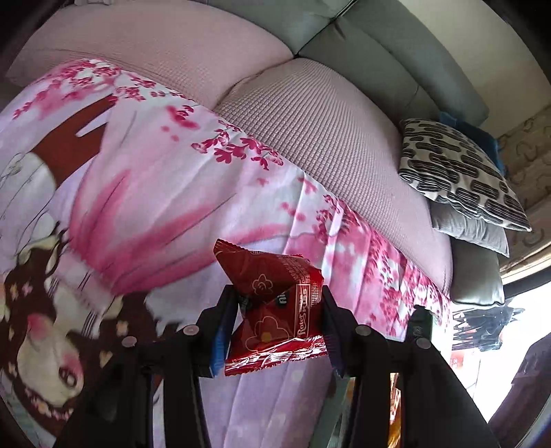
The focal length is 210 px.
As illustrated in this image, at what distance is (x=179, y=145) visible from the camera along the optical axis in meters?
0.177

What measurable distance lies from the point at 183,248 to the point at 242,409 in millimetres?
146

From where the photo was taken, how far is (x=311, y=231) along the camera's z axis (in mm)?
230

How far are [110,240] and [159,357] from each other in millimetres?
113

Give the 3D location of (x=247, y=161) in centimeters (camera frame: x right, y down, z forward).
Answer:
(-2.9, -8.0, 21.3)

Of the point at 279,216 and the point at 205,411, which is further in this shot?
the point at 279,216

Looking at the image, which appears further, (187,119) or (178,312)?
(187,119)

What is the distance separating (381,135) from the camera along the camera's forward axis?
1.347ft

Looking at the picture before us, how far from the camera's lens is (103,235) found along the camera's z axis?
123 millimetres

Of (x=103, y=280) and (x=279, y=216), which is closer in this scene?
(x=103, y=280)

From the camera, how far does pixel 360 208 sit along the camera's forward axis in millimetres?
303

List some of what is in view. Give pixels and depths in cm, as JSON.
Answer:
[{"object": "pink floral cloth", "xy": [155, 192], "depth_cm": 15.4}, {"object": "red snack packet", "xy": [271, 306], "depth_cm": 9.5}]

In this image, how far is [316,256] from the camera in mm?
222

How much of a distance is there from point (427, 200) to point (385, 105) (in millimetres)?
393

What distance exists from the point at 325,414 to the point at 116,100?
40.6 cm

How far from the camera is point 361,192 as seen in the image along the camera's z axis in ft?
1.018

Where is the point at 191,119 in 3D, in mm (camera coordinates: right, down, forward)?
(-92, -130, 195)

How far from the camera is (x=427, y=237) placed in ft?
1.286
